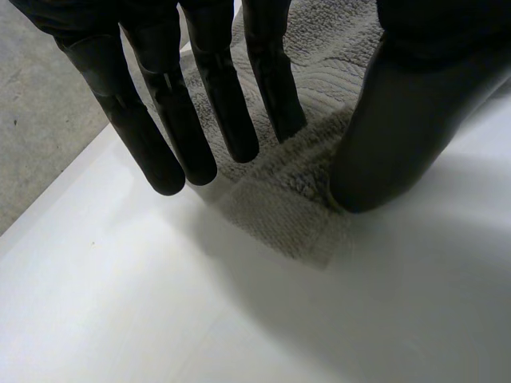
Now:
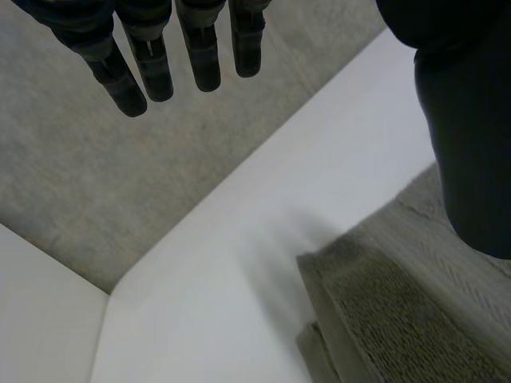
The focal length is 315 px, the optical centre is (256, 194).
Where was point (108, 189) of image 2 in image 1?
out of view
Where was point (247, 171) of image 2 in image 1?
[76, 166]
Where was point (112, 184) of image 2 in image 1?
out of view
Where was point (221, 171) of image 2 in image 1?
[49, 170]
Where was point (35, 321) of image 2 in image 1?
out of view
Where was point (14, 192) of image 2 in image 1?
out of view
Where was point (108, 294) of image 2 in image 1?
out of view
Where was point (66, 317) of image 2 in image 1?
out of view
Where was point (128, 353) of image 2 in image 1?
out of view
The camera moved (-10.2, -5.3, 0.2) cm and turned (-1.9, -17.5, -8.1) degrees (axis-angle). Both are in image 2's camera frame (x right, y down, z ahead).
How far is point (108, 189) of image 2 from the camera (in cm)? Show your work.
Match in image 1: out of view, so can't triangulate
Depth: about 56.6 cm
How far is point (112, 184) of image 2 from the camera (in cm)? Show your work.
Match in image 1: out of view, so can't triangulate
Depth: about 56.6 cm
